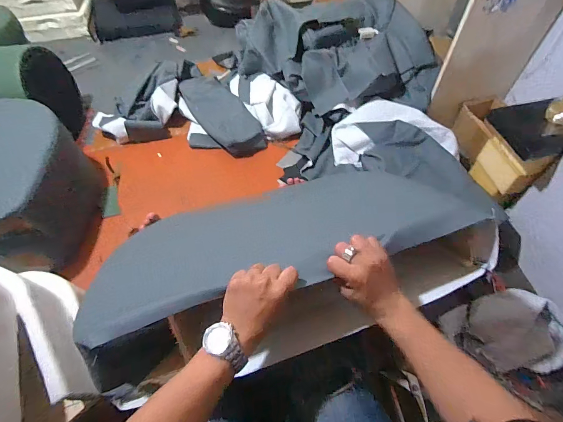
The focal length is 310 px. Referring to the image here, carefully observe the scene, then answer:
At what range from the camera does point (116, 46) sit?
5.180 feet

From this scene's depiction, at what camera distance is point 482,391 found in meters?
0.38

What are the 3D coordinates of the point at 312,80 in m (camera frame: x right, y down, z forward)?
(0.113, -0.482, 1.131)

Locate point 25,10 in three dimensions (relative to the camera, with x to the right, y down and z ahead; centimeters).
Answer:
(-124.8, -97.8, 148.8)

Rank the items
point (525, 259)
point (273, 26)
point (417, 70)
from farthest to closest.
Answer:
1. point (273, 26)
2. point (417, 70)
3. point (525, 259)

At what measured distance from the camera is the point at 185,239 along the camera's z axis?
677 mm

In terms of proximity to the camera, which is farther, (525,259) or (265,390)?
(525,259)

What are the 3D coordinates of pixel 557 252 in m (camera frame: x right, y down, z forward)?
(0.699, 0.105, 0.774)

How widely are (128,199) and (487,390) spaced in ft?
3.61

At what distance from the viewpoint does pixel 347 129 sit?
3.748ft

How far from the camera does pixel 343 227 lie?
750 millimetres

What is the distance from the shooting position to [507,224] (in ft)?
2.92

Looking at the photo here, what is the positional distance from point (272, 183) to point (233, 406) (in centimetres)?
74.6

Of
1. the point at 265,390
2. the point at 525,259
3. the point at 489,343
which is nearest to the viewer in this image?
the point at 265,390

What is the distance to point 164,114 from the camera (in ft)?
4.01

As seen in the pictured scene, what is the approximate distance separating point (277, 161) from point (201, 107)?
0.39m

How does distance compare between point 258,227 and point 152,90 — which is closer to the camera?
point 258,227

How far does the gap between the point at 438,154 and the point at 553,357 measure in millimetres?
588

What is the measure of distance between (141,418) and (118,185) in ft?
3.15

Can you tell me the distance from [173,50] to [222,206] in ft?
4.03

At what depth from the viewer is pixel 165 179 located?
3.807ft

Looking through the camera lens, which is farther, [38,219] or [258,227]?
[38,219]

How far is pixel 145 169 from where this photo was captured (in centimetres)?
116.7
